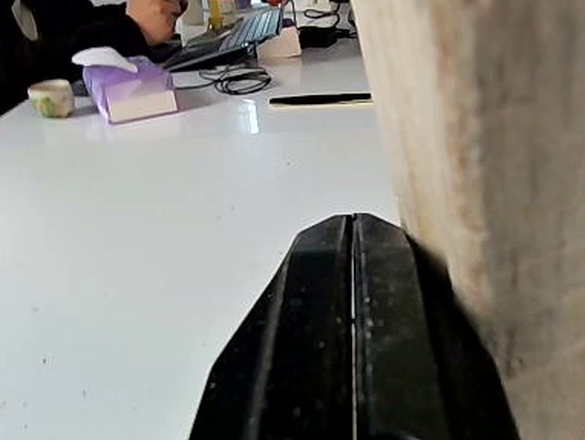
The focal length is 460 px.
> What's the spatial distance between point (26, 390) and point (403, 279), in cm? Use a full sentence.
A string stretched from point (26, 390) to point (403, 279) would measure 28.7cm.
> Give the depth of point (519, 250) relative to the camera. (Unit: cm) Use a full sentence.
Point (519, 250) appears at a camera distance of 6.1cm.
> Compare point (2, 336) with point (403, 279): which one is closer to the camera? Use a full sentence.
For point (2, 336) versus point (403, 279), closer to the camera is point (403, 279).
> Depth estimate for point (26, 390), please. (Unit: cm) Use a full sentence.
Point (26, 390) is at a depth of 28.7cm.
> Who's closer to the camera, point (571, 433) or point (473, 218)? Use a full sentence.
Of the two, point (571, 433) and point (473, 218), the one nearest the camera is point (473, 218).
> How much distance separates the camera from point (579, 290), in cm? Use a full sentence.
The range from the camera to point (579, 290) is 6.6cm.
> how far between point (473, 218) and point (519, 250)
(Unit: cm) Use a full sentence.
Measured in 3D, the distance from point (473, 218) to point (519, 250) is 0.8cm.
